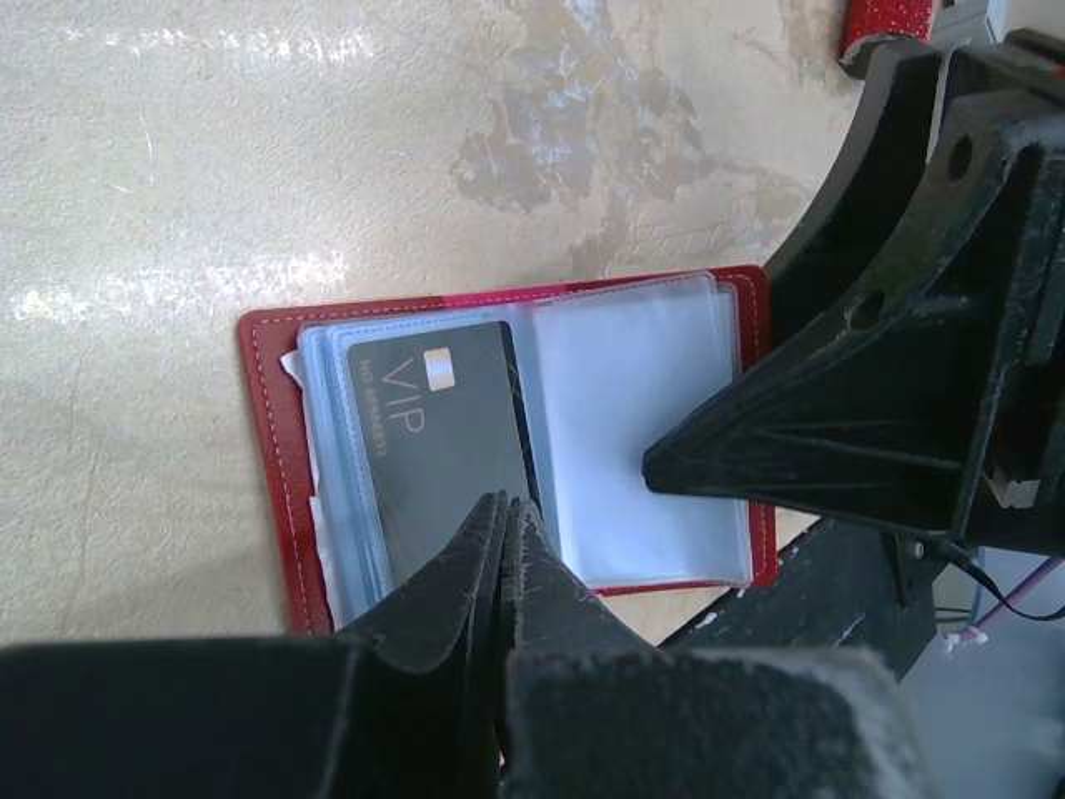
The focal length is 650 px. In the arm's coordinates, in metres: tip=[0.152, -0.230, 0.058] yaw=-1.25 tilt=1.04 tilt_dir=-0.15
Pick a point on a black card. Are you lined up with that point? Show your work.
Black card: at (441, 440)
Spot straight below the gripper: (431, 498)
Error right in the image ≈ 0.003 m
Error up in the image ≈ 0.016 m
Image right, in the arm's axes = (cos(yaw), sin(yaw)) = (cos(-1.25), sin(-1.25)) = (0.315, -0.949)
Image up, in the arm's axes = (-sin(yaw), cos(yaw)) = (0.949, 0.315)
Move = error right · image right + error up · image up = 0.003 · (0.315, -0.949) + 0.016 · (0.949, 0.315) = (0.016, 0.002) m
New position = tip + move = (0.152, -0.230) + (0.016, 0.002) = (0.168, -0.228) m
Length of the move = √(0.016² + 0.002²) = 0.016 m
Lined up (within 0.02 m)? 0.016 < 0.02, so yes
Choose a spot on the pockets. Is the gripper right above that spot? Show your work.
Pockets: at (633, 418)
Spot straight below the gripper: (431, 498)
Error right in the image ≈ 0.057 m
Error up in the image ≈ 0.022 m
Image right, in the arm's axes = (cos(yaw), sin(yaw)) = (cos(-1.25), sin(-1.25)) = (0.315, -0.949)
Image up, in the arm's axes = (-sin(yaw), cos(yaw)) = (0.949, 0.315)
Move = error right · image right + error up · image up = 0.057 · (0.315, -0.949) + 0.022 · (0.949, 0.315) = (0.039, -0.047) m
New position = tip + move = (0.152, -0.230) + (0.039, -0.047) = (0.191, -0.277) m
Length of the move = √(0.039² + (-0.047)²) = 0.061 m
Lined up (within 0.02 m)? 0.061 ≥ 0.02, so no
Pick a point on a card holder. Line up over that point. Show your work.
Card holder: at (270, 451)
Spot straight below the gripper: (431, 498)
Error right in the image ≈ -0.040 m
Error up in the image ≈ 0.013 m
Image right, in the arm's axes = (cos(yaw), sin(yaw)) = (cos(-1.25), sin(-1.25)) = (0.315, -0.949)
Image up, in the arm's axes = (-sin(yaw), cos(yaw)) = (0.949, 0.315)
Move = error right · image right + error up · image up = -0.040 · (0.315, -0.949) + 0.013 · (0.949, 0.315) = (0.000, 0.042) m
New position = tip + move = (0.152, -0.230) + (0.000, 0.042) = (0.152, -0.188) m
Length of the move = √(0.000² + 0.042²) = 0.042 m
Lined up before the move (within 0.02 m)? 0.042 ≥ 0.02, so no
